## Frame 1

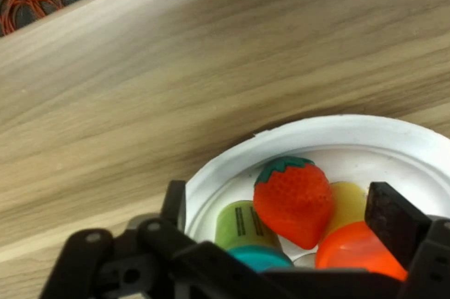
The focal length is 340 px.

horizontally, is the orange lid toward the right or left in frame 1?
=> right
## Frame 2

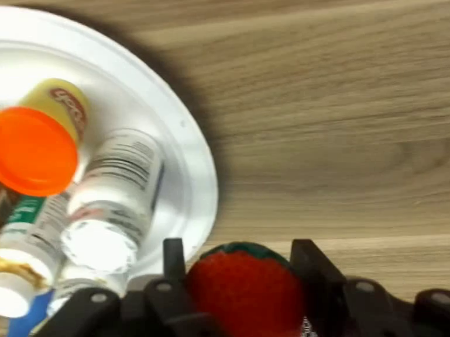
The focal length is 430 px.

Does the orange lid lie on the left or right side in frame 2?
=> left
